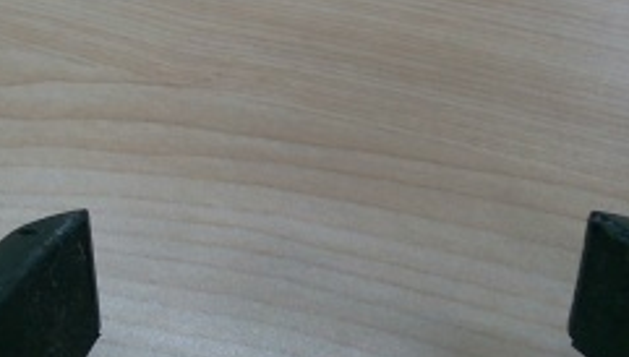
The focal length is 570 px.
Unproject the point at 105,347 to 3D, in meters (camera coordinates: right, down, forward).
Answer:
(-0.046, 0.038, 0.122)

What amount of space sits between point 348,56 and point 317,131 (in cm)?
2.9

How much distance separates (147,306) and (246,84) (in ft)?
0.226

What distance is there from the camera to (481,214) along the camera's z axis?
0.462 ft

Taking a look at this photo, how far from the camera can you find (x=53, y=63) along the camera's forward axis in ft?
0.547

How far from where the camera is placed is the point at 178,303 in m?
0.128

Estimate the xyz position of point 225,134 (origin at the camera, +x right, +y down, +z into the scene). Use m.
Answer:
(-0.024, -0.012, 0.153)

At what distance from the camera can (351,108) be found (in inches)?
6.23

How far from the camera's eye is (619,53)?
6.65 inches

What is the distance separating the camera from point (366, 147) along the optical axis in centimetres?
15.1

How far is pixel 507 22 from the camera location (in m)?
0.176

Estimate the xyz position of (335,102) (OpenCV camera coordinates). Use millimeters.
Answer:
(6, -21, 159)

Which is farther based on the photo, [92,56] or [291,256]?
[92,56]

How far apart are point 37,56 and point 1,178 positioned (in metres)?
0.044

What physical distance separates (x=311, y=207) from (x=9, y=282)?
0.083 metres

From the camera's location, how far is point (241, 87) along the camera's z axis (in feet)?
0.531

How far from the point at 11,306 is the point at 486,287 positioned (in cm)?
10.0

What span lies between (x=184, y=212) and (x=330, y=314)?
1.75 inches

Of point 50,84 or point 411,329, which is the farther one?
point 50,84

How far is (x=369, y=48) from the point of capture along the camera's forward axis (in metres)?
0.170

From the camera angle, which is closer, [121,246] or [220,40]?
[121,246]
